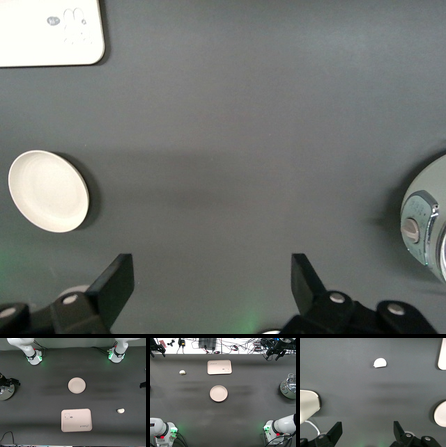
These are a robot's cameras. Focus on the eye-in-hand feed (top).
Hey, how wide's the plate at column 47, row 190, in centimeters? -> 19.9 cm
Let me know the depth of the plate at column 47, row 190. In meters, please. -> 0.627 m
